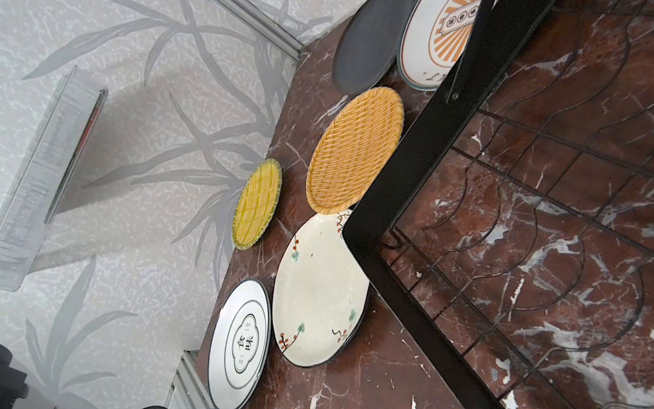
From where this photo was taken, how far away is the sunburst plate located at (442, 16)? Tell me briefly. Looks like 461 mm.
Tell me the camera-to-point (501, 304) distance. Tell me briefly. About 283 mm.
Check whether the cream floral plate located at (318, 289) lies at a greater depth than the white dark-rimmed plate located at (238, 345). No.
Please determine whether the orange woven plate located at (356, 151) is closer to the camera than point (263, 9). Yes.
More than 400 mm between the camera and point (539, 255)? No.
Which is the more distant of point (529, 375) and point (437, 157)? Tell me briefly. It would be point (437, 157).
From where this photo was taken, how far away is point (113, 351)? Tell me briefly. Somewhere near 683 mm.
